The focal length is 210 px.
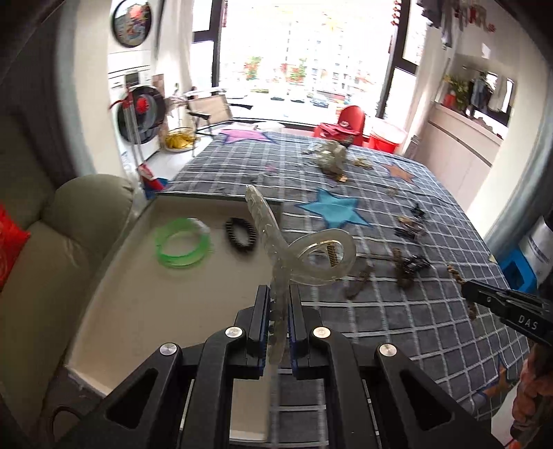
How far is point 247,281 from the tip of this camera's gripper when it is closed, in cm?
12.1

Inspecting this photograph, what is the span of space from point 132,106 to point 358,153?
3.805 feet

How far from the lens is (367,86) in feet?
5.52

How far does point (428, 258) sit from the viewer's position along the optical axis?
30.4 centimetres

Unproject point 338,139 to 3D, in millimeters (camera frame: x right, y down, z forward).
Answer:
(491, -800, 1576)

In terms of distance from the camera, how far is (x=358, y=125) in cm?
160.8

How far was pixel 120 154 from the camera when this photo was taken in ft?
3.00

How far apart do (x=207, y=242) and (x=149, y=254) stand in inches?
3.41

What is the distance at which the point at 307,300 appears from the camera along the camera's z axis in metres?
0.24

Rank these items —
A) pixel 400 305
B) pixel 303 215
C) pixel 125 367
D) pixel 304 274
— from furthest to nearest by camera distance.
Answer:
pixel 303 215 → pixel 400 305 → pixel 125 367 → pixel 304 274

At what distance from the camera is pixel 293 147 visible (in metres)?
0.56

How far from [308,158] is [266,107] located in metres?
1.84

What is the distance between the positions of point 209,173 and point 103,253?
1.122 feet

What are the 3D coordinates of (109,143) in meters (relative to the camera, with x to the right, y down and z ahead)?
(-0.894, -0.490, 0.783)

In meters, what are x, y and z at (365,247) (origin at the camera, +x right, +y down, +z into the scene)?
(0.133, 0.017, 0.307)

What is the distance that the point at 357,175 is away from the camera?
18.77 inches

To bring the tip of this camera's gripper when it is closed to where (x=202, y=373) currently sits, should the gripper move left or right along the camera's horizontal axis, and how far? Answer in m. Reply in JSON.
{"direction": "left", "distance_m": 0.024}

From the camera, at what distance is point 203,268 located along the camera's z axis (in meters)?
0.25

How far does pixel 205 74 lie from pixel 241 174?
6.551 feet

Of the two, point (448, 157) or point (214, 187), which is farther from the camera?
point (448, 157)

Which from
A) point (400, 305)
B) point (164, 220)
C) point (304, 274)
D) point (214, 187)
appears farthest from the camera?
point (214, 187)

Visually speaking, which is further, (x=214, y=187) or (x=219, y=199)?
(x=214, y=187)

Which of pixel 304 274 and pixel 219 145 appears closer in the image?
pixel 304 274

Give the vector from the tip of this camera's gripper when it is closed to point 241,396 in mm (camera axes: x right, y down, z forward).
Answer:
(-34, 112, 23)

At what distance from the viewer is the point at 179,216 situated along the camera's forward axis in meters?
0.31

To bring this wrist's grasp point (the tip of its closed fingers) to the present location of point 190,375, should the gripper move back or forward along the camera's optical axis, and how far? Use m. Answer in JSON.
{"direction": "back", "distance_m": 0.069}

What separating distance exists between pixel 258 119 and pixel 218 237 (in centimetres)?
208.2
